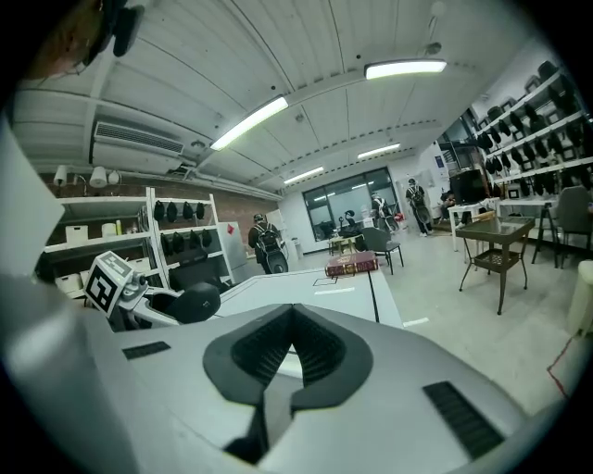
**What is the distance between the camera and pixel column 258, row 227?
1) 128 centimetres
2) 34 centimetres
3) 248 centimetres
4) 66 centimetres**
3

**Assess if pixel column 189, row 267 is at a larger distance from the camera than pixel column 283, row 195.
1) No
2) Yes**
1

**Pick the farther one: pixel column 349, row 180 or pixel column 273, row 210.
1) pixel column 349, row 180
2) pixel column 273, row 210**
2

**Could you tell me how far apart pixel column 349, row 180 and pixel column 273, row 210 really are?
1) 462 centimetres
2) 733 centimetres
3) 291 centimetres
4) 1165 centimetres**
3

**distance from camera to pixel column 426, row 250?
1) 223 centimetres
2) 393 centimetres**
1

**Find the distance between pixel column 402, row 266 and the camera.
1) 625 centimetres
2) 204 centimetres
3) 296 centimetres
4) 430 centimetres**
2

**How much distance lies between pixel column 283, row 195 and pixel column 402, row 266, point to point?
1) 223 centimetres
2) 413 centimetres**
2

